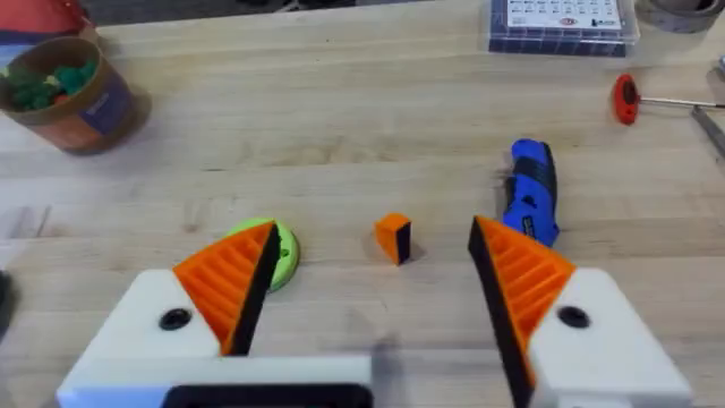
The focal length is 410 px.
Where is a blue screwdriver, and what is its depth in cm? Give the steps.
Pixel: (531, 192)
Edge pixels: (505, 189), (556, 194)
Size in pixels = sqrt((556 - 505)^2 + (194 - 189)^2) = 51 px
Actual size: about 5.3 cm
Distance = focal length * actual size / size in pixels = 410 * 5.3 / 51 = 42.6 cm
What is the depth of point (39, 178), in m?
0.564
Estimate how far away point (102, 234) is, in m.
0.510
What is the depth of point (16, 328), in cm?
45.9
